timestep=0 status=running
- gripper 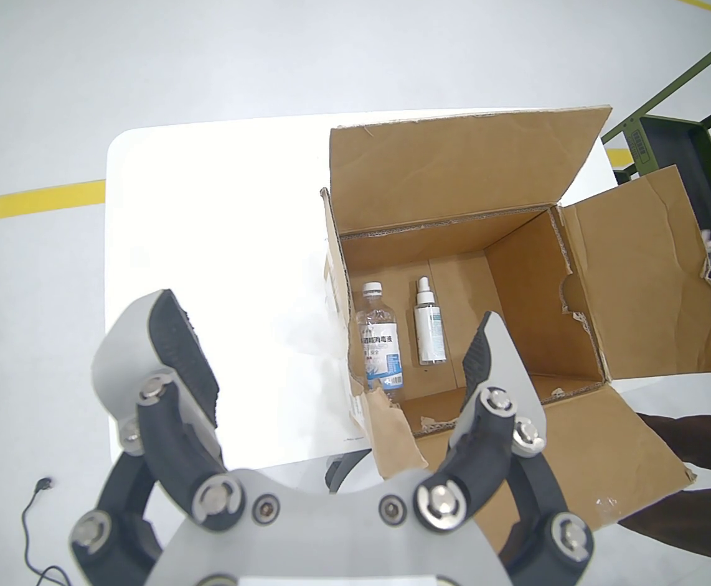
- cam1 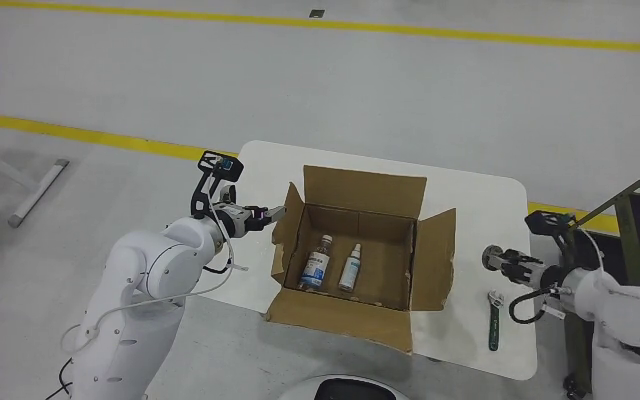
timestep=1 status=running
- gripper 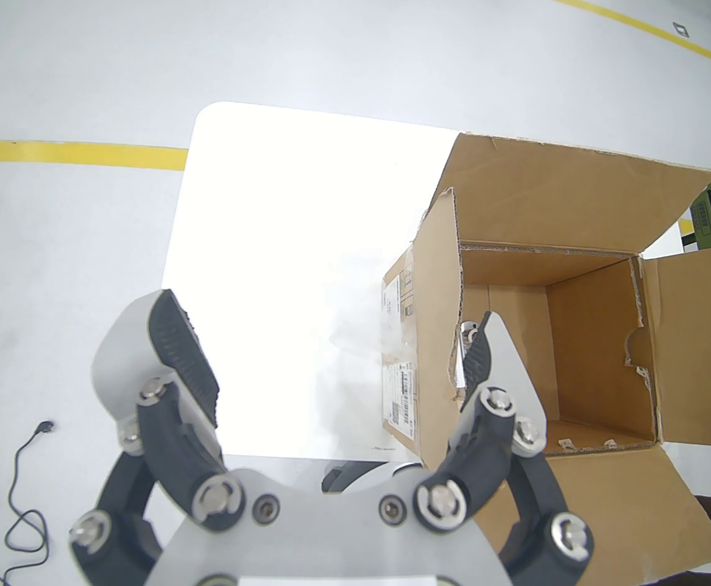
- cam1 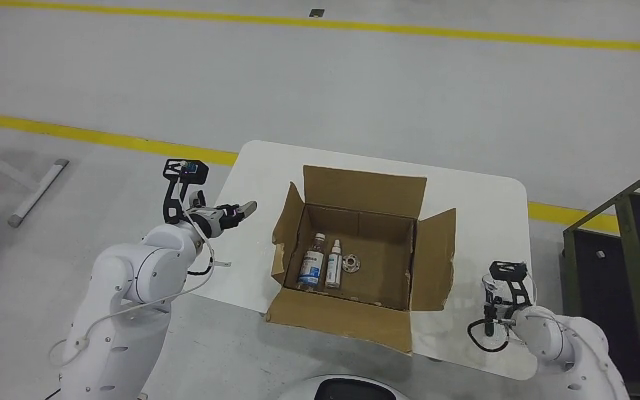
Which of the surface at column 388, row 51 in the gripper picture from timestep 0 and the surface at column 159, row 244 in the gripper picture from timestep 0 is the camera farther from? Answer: The surface at column 388, row 51 in the gripper picture from timestep 0.
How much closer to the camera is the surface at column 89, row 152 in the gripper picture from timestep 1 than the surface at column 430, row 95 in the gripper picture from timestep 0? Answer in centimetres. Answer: 31.5 centimeters.
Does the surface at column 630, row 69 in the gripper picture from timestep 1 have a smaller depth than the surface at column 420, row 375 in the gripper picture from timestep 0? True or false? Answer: False.
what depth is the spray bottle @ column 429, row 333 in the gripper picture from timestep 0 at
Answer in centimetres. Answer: 46.5 centimeters.
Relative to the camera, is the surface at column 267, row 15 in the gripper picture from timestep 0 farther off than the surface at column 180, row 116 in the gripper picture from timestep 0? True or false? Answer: True.
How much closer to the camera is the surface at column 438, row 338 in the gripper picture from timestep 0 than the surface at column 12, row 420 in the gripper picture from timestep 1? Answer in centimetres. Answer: 36.2 centimeters.
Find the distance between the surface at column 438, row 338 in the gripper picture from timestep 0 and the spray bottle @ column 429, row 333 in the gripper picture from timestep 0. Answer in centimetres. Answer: 1.6 centimeters.
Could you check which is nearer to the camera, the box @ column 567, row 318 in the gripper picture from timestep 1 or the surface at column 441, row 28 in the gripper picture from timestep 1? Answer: The box @ column 567, row 318 in the gripper picture from timestep 1.
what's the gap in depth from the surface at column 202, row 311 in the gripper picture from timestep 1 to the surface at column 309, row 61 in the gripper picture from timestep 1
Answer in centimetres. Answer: 90.0 centimeters.
